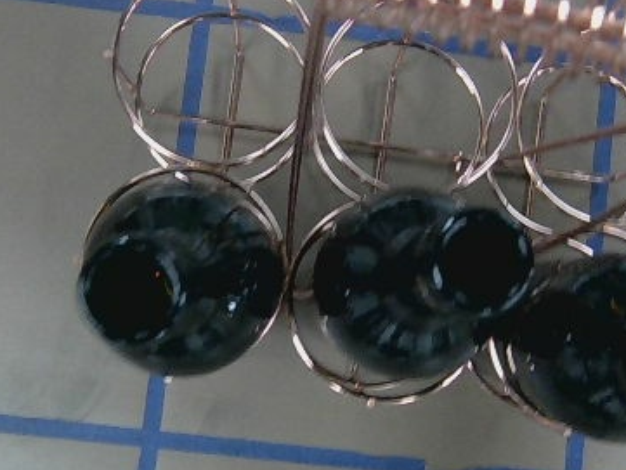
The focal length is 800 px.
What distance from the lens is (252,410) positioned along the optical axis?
0.439m

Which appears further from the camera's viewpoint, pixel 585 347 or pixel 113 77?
pixel 113 77

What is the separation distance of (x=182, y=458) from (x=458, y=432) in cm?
15.4

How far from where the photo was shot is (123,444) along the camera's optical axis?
435 mm

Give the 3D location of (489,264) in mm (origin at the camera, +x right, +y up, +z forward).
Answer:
(43, -7, 196)

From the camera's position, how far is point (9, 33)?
455mm

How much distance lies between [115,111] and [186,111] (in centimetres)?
3.9

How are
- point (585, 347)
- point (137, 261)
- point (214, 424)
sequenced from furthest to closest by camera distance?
point (214, 424) > point (585, 347) > point (137, 261)

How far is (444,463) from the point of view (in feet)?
1.443

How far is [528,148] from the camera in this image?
457mm

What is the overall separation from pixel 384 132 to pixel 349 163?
0.026 meters

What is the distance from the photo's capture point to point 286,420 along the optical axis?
43.9cm

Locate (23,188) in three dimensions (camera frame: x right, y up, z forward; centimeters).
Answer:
(-16.0, 2.6, 44.7)

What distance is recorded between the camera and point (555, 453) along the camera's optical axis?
1.452 ft

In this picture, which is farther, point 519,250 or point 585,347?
point 585,347

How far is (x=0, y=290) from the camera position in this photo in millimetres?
441

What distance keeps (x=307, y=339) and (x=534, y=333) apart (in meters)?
0.163

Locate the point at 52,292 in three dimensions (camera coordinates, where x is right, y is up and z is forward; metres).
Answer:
(-0.143, -0.032, 0.442)

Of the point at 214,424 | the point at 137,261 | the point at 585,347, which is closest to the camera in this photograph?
the point at 137,261

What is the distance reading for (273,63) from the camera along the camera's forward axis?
18.03 inches

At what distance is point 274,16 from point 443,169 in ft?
0.419

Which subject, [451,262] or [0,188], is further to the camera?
[0,188]

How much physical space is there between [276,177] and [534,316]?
187 mm
